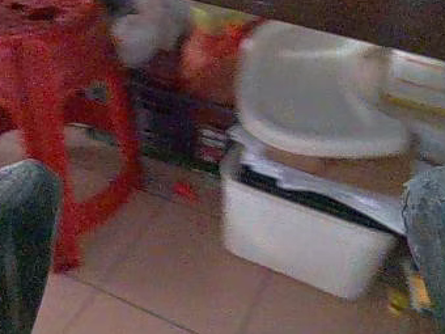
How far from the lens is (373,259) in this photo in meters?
0.93

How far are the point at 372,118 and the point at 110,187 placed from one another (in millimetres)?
501

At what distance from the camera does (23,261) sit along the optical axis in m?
0.08

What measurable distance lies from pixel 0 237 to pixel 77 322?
94.2cm

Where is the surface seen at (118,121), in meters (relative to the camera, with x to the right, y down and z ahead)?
(-0.204, -0.090, 1.032)

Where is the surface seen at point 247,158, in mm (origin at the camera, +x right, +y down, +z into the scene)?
(43, -14, 931)

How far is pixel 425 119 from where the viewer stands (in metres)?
0.99

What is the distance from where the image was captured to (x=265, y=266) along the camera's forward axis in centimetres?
106.8

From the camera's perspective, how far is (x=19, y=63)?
0.78 m

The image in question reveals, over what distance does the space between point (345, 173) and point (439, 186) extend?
826 millimetres

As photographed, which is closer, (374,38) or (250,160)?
(374,38)

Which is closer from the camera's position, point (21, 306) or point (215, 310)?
point (21, 306)

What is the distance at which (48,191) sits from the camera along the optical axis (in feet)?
0.31

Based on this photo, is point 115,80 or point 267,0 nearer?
point 267,0

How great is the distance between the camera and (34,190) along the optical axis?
3.40 inches

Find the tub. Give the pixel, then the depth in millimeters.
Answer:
[308, 240], 959 millimeters

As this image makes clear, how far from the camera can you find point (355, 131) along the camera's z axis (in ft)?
3.08

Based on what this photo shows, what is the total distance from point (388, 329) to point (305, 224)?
0.831 feet
